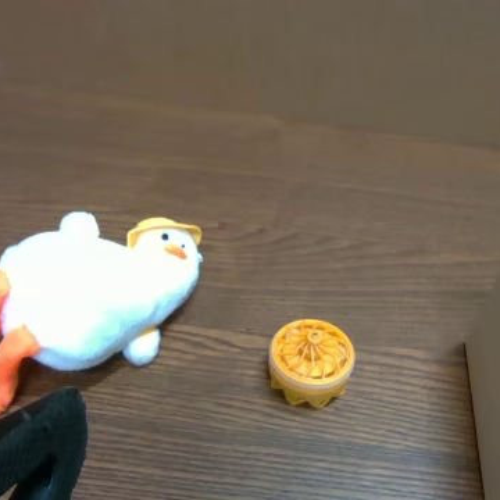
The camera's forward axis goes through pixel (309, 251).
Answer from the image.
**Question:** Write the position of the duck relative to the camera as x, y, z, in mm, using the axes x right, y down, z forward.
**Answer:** (-120, 22, 236)

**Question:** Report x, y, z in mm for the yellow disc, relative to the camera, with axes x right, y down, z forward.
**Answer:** (2, 59, 275)

